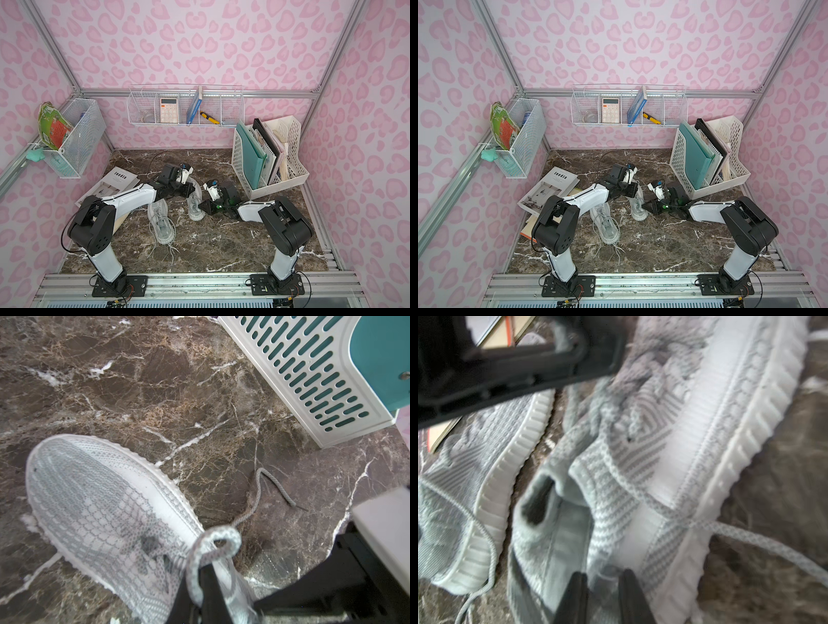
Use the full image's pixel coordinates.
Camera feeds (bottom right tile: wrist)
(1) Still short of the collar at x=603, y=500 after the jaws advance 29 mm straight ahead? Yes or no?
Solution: No
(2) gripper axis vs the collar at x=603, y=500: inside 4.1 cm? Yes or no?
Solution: Yes
